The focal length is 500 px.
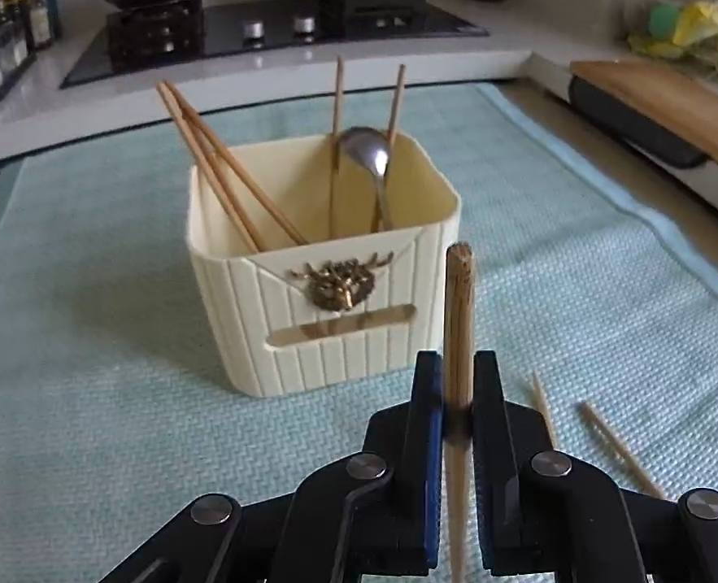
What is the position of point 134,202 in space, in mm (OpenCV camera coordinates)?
(-250, -89, 509)

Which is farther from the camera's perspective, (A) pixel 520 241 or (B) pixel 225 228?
(A) pixel 520 241

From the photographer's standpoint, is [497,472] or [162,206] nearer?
[497,472]

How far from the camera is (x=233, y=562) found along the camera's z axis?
0.220 ft

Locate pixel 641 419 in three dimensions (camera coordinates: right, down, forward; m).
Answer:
(0.197, 0.097, 0.312)

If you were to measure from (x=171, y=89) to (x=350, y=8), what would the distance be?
2.052 ft

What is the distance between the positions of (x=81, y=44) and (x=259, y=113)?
0.531 metres

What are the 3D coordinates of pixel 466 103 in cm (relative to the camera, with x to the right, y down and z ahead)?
(15.4, -27.8, 69.5)

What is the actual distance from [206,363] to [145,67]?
54.1 cm

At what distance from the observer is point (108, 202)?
0.511m

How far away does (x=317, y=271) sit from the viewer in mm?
271

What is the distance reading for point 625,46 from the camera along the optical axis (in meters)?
0.810

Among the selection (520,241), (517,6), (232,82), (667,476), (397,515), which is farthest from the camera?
(517,6)

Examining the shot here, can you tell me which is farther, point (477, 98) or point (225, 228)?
point (477, 98)

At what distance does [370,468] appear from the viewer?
8.2 centimetres

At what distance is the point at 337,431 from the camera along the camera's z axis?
0.321m

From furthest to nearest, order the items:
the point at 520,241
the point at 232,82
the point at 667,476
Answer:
the point at 232,82 → the point at 520,241 → the point at 667,476

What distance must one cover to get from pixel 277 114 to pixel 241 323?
17.71 inches

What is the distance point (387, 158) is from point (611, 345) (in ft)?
0.749

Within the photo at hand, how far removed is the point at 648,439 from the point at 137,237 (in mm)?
476

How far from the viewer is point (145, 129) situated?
2.056 feet

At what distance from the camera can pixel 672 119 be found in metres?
0.509

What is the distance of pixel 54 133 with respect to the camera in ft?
1.936
